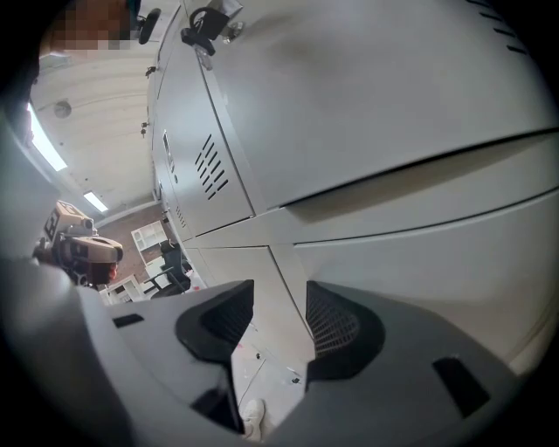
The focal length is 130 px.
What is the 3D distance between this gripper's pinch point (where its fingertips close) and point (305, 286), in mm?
32

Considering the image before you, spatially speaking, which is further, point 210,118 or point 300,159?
point 210,118

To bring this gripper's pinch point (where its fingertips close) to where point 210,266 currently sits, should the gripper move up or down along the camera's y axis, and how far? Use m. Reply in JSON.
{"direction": "down", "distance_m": 0.065}

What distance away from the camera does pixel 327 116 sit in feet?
0.154

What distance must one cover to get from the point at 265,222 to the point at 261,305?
0.160 meters

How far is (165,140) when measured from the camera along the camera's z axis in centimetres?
23.1

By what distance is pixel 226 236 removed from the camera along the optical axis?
0.170 metres

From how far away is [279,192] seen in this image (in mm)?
75

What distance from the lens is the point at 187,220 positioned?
28.5 centimetres

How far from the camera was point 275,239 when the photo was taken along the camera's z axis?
112mm

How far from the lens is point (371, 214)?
0.060 meters

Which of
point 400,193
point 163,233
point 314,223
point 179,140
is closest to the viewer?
point 400,193

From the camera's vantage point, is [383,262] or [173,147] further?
[173,147]

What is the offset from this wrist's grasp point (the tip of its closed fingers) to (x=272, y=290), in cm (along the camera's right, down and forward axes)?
(0.0, 3.3, 4.2)

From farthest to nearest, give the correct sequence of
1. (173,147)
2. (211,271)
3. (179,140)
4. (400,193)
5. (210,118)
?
(211,271) > (173,147) > (179,140) > (210,118) > (400,193)

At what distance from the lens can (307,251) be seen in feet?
0.309

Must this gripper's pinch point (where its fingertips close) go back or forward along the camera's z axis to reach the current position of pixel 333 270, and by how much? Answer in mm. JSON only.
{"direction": "back", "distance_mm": 20}

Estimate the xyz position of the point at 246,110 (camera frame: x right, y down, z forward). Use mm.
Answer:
(-20, -68, 67)

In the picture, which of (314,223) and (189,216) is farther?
(189,216)

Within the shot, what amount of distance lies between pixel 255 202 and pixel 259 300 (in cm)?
16.2

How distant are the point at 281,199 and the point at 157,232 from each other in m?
4.648

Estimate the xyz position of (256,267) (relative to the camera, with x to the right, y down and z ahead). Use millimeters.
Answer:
(-27, 57, 151)

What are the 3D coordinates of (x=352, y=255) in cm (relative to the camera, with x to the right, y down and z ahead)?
(4.5, 2.2, 7.4)

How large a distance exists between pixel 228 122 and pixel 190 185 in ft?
0.478

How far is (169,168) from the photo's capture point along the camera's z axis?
0.878 feet

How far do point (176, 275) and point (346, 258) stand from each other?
215.9 cm

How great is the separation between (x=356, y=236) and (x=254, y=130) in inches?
3.41
